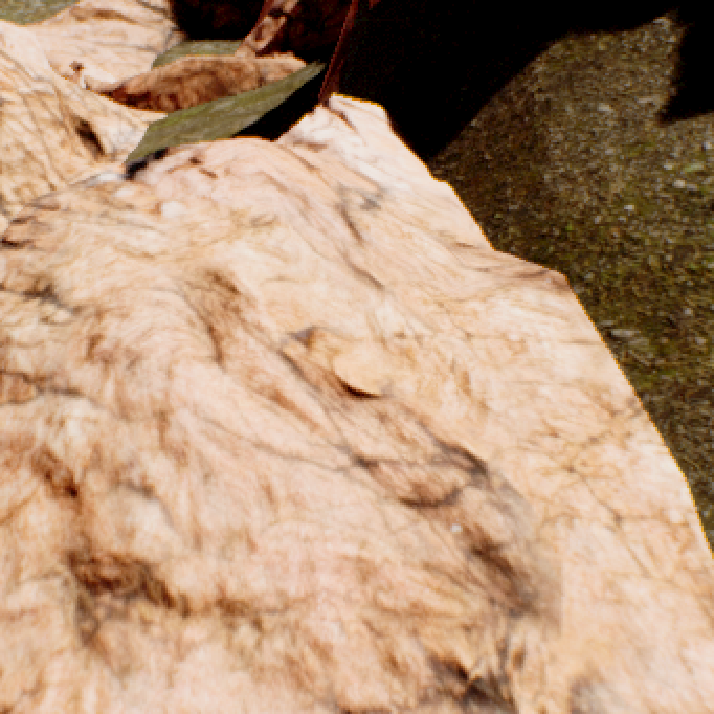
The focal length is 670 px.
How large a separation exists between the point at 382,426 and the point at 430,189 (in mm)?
3095

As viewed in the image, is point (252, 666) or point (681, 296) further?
point (681, 296)

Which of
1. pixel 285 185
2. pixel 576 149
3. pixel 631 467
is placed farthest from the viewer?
pixel 576 149

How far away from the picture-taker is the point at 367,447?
3.07 m

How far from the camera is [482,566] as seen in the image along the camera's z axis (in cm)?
297

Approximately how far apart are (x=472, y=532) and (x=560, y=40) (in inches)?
191

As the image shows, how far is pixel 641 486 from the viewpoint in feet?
11.3

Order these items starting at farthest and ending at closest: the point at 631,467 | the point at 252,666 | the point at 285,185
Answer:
the point at 285,185 > the point at 631,467 > the point at 252,666

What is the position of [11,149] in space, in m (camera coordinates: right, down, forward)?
(-9.24, -5.53, 16.69)

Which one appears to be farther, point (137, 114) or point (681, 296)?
point (137, 114)

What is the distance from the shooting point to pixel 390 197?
519 cm

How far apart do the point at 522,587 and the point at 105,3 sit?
116 ft

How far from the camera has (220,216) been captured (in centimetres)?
367

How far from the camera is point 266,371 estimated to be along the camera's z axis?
307 centimetres

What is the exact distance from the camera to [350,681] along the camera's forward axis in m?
2.54

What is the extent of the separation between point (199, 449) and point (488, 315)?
2127 mm

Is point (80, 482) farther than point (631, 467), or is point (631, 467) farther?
point (631, 467)

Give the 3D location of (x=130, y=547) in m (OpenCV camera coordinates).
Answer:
(-0.88, 0.73, 2.52)

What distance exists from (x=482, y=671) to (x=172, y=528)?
1.32 meters

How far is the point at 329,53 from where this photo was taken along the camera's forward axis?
75.2 ft

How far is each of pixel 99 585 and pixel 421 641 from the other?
1.26 metres

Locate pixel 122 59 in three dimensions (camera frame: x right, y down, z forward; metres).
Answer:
(-10.60, -13.37, 28.49)

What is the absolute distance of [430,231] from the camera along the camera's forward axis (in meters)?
4.98
